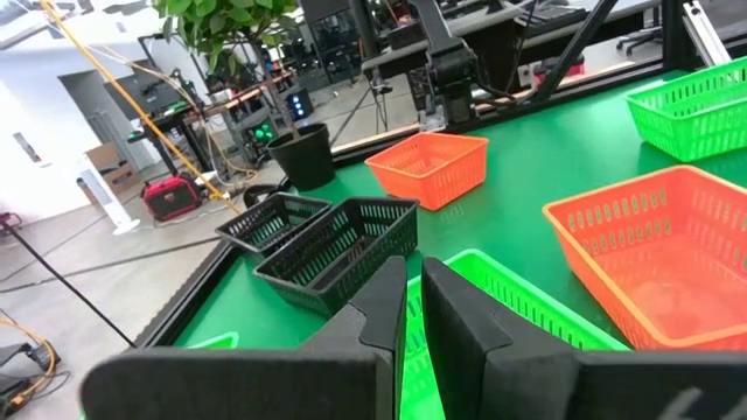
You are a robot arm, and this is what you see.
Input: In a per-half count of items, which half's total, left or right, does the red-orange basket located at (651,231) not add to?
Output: left
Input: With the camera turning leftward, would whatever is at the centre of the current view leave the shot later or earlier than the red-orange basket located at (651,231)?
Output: later
